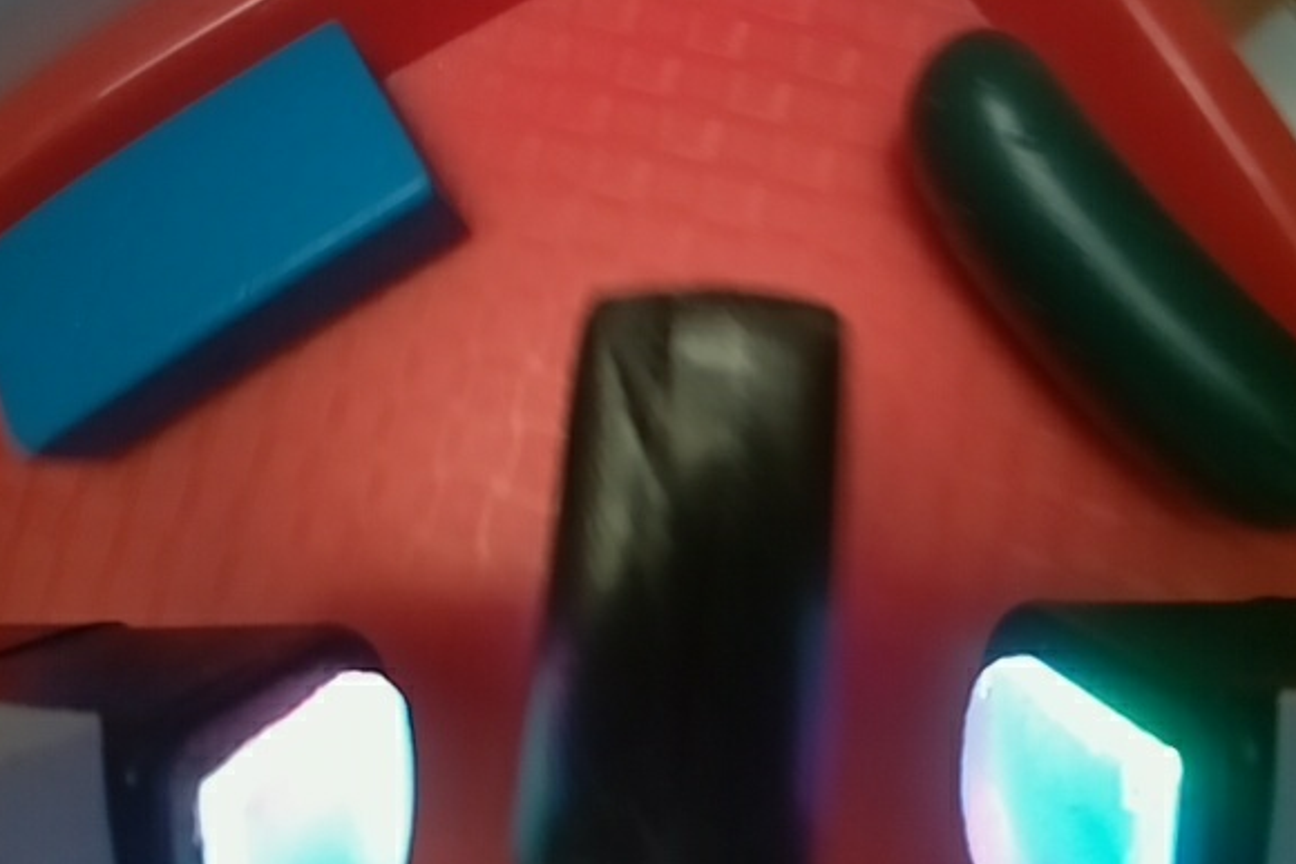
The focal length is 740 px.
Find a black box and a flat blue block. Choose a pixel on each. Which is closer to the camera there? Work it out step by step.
Black box: at (689, 601), depth ≈ 5.6 cm
Flat blue block: at (199, 255), depth ≈ 8.8 cm
Depths: 5.6 < 8.8
Closer to the camera: black box
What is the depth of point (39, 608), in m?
0.095
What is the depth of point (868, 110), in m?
0.106
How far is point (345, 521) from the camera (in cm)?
9.7
